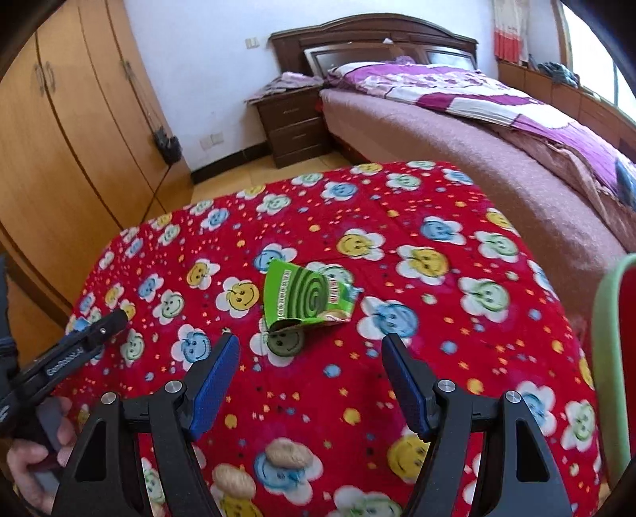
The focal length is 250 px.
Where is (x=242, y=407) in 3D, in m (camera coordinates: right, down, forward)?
(-0.043, 0.083, 0.130)

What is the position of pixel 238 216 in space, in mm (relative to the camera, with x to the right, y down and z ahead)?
(-83, -62, 261)

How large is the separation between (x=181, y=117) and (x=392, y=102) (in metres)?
1.45

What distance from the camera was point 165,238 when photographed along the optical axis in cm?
27.4

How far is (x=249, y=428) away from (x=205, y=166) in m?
1.99

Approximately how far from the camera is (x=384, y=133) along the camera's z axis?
2.750 feet

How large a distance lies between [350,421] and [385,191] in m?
0.21

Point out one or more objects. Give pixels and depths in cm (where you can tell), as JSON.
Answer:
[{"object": "wooden wardrobe", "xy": [60, 131]}, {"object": "dark nightstand", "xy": [292, 119], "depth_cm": 135.3}, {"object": "bed", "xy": [457, 115], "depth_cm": 66.9}, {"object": "red smiley-print worktop", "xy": [437, 223], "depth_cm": 19.3}, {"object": "crumpled green packet", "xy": [306, 296], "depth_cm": 16.6}]

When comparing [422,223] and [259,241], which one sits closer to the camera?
[422,223]

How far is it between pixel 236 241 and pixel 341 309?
0.434ft

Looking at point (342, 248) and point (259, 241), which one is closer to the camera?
point (342, 248)

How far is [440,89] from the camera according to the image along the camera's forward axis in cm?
89.3

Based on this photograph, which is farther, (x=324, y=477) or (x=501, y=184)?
(x=501, y=184)

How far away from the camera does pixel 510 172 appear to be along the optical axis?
0.41 metres

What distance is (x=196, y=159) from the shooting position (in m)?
1.62

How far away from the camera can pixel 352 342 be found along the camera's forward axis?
14.6cm

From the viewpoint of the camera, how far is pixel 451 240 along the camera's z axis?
177 mm

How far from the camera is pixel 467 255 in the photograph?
0.538ft
